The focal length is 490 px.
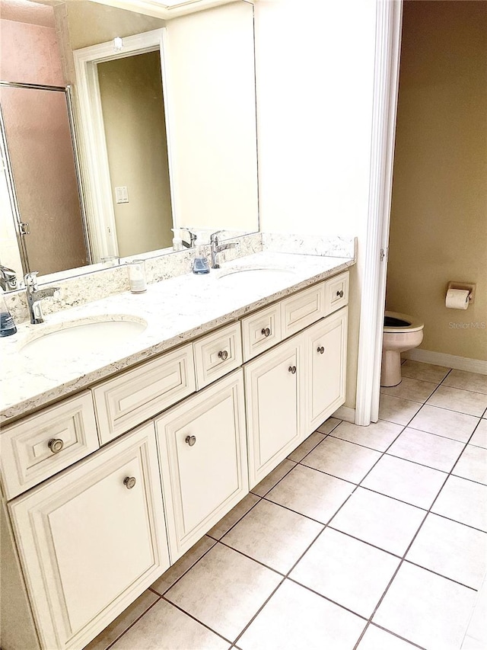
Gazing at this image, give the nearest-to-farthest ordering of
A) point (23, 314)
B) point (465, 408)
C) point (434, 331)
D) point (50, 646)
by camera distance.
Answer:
point (50, 646), point (23, 314), point (465, 408), point (434, 331)

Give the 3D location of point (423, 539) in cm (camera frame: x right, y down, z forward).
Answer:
(64, 77, 175)

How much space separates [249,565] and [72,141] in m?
1.56

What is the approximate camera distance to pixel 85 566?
1.22 metres

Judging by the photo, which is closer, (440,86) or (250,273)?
(250,273)

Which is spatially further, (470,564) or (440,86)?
(440,86)

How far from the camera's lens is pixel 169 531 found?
1476mm

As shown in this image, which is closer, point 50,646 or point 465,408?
point 50,646

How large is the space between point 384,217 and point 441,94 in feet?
3.74

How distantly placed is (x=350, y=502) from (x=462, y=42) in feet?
8.22

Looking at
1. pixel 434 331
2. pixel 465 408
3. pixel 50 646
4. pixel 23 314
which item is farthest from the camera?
pixel 434 331

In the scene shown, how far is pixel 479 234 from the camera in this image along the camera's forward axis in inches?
114

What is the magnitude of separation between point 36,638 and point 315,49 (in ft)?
7.56

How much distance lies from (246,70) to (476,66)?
133 cm

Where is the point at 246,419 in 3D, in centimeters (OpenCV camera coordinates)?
(1, 34, 177)

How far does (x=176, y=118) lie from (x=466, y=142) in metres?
1.72

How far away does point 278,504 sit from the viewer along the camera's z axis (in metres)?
1.96

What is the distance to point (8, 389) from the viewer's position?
1.06 meters

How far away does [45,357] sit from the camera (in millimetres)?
1415

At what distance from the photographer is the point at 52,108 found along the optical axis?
1583 millimetres

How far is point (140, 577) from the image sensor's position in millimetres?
1399

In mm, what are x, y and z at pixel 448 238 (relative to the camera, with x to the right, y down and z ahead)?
(1255, -531, 2998)

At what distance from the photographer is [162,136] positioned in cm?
204
